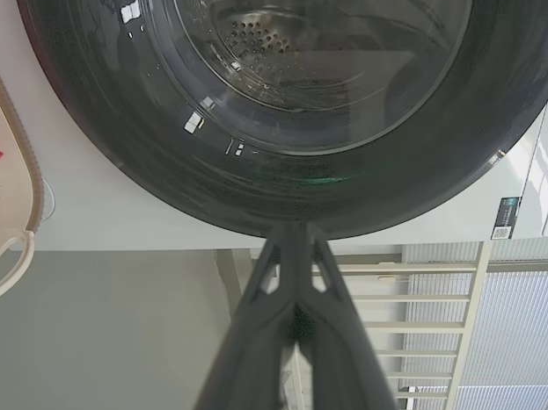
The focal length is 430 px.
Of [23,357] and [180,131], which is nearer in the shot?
[180,131]

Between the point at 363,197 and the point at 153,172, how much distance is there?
23.7 centimetres

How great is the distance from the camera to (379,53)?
0.442m

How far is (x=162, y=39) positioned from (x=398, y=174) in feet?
0.956

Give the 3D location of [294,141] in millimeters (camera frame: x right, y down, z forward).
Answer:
(25, -77, 506)

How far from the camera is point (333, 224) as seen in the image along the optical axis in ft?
1.647

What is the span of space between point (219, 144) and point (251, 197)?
0.074 m

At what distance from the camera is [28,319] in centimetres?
70.8

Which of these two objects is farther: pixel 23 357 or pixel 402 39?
pixel 23 357

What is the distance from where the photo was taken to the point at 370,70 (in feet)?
1.486

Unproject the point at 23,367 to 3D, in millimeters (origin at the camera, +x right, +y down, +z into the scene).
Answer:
(-404, 263, 698)

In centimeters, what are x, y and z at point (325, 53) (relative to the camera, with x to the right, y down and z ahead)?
(5.7, -16.5, 45.4)

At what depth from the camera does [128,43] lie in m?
0.438

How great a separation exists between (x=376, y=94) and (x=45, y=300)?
652mm

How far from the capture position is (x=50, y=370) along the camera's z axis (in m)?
0.769

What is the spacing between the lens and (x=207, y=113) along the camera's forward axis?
0.485 m

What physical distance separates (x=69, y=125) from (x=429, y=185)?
40.6cm

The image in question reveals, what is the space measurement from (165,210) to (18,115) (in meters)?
0.193

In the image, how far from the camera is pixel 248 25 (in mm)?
444

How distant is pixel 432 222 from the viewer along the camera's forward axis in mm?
532
